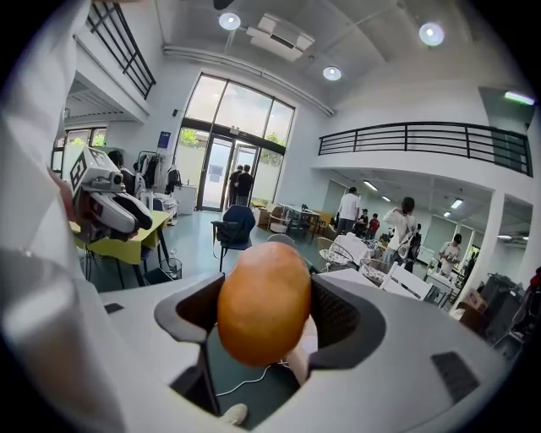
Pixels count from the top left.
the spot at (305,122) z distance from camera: 4.07 meters
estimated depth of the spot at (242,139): 3.68 meters
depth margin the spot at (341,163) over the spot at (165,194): 0.71 meters
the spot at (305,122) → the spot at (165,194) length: 5.21 meters
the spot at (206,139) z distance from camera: 3.33 meters
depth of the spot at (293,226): 3.72 meters
